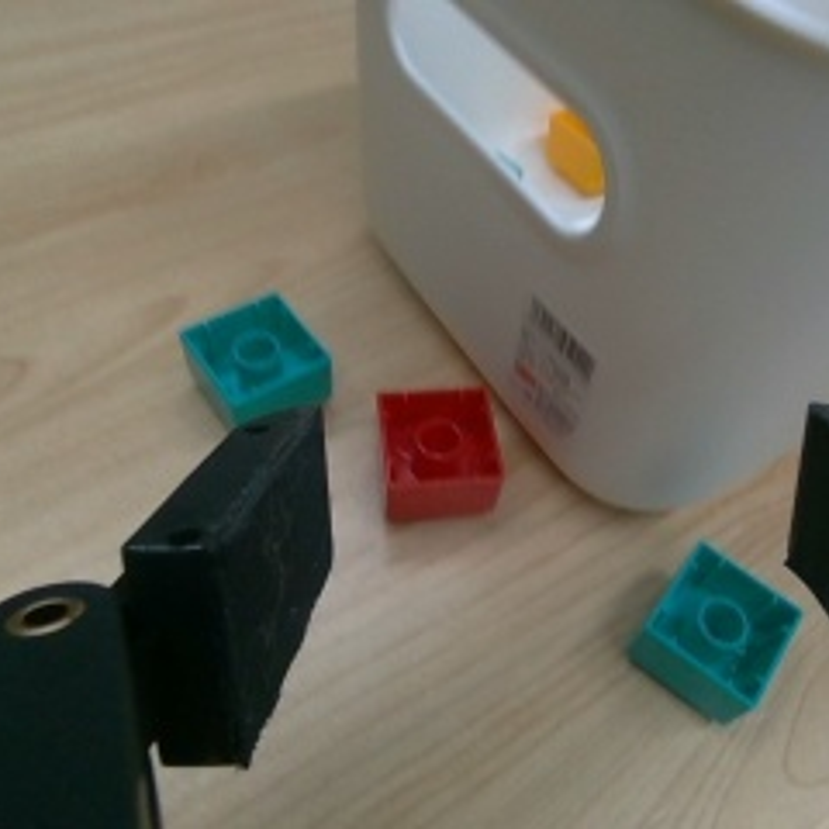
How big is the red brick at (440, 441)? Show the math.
Real size ≈ 3.6 cm
Opposite edges: (436, 387), (447, 514)
Apparent size = √((447 − 436)² + (514 − 387)²) = 127 px
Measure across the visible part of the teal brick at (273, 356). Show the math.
Real size ≈ 3.5 cm
Opposite edges: (201, 386), (316, 339)
Apparent size = √((316 − 201)² + (386 − 339)²) = 124 px
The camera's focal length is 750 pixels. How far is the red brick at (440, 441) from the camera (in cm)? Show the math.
Depth = focal length × real size ÷ apparent size = 750 × 3.6 ÷ 127 = 21.3 cm
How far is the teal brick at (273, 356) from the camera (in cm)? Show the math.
Depth = focal length × real size ÷ apparent size = 750 × 3.5 ÷ 124 = 21.2 cm
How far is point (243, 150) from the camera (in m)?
0.295
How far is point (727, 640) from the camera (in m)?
0.194
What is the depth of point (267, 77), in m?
0.325
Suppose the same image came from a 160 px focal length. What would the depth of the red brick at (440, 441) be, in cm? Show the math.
Depth = focal length × real size ÷ apparent size = 160 × 3.6 ÷ 127 = 4.5 cm
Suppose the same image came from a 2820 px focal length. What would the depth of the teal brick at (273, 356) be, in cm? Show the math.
Depth = focal length × real size ÷ apparent size = 2820 × 3.5 ÷ 124 = 79.6 cm
